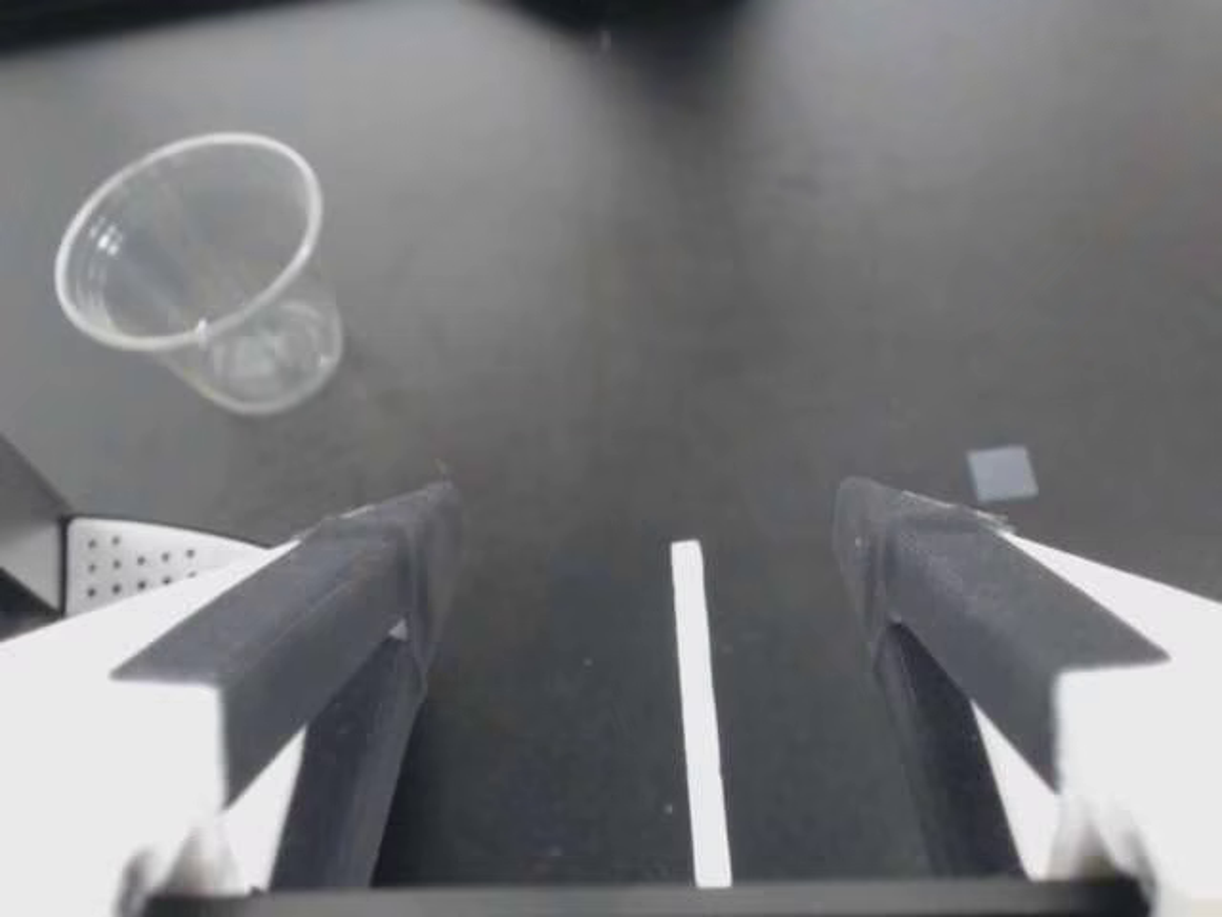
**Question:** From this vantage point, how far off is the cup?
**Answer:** 18.3 inches

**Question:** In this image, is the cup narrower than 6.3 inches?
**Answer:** Yes

